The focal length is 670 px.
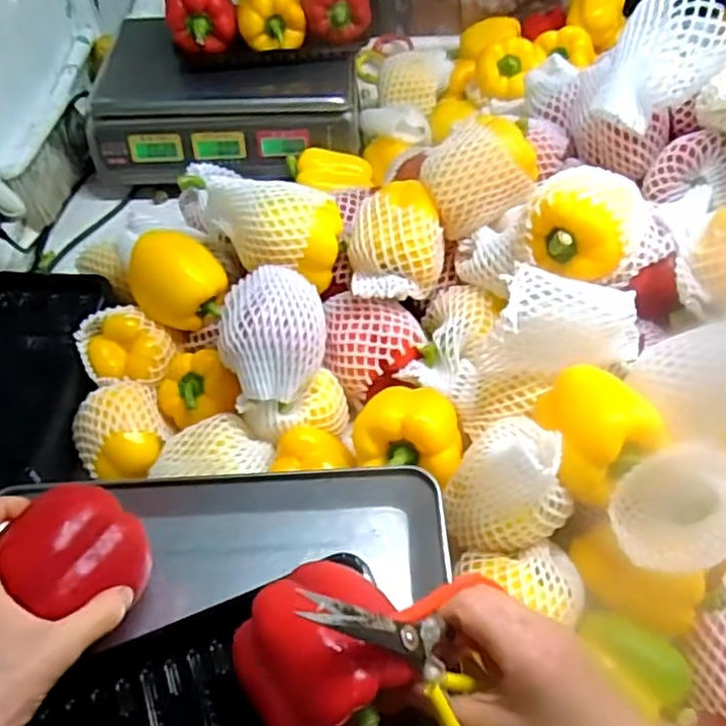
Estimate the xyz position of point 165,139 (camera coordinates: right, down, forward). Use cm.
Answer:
(-24.6, -27.7, 86.0)

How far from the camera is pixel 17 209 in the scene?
0.727 meters

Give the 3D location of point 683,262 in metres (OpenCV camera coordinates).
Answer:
(0.269, -0.083, 0.566)

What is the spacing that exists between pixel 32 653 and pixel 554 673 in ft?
0.871

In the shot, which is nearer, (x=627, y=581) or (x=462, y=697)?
(x=462, y=697)

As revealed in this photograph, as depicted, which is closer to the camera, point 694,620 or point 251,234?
point 694,620

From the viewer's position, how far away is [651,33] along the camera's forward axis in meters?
0.613

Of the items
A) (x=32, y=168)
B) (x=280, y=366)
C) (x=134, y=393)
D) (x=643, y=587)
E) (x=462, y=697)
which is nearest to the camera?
(x=462, y=697)

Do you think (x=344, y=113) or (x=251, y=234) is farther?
(x=344, y=113)

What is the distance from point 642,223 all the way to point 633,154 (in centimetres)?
12.3

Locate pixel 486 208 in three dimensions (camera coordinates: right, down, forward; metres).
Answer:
(0.115, -0.141, 0.630)

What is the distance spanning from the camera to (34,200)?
33.00 inches

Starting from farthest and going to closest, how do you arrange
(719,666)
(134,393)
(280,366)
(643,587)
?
(134,393) > (280,366) > (643,587) > (719,666)

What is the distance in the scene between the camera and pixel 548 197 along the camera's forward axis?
21.63 inches

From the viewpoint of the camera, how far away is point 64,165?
90.3 cm

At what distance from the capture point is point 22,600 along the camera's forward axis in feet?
1.178

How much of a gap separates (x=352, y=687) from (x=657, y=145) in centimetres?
59.3

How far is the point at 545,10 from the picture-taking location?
3.493ft

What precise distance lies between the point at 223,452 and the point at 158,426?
0.301 feet

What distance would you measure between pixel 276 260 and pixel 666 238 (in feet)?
1.124

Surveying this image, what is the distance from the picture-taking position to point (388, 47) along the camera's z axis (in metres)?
1.134

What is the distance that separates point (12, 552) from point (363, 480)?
224 mm

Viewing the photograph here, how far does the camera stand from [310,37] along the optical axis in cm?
88.7
